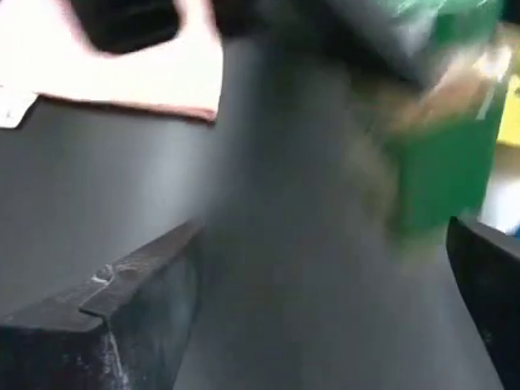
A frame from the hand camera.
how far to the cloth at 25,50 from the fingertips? 37.8 cm in a straight line.
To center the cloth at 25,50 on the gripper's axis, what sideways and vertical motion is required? You'd move 26.0 cm left and 3.4 cm up.
